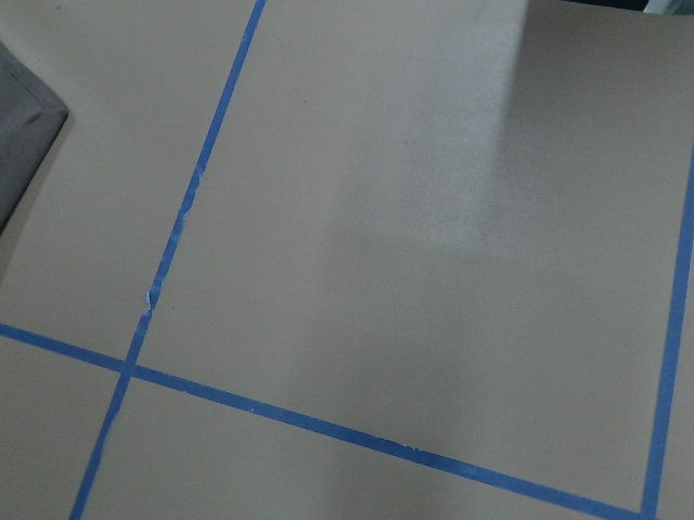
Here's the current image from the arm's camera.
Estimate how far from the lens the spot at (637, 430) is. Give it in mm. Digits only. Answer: 353
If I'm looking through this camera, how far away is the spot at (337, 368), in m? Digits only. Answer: 0.392
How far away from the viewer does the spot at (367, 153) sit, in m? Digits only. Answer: 0.433
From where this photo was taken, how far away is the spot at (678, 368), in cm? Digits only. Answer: 35.9
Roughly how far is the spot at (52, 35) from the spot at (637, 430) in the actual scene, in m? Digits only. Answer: 0.640
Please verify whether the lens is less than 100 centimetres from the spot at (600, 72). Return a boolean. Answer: true
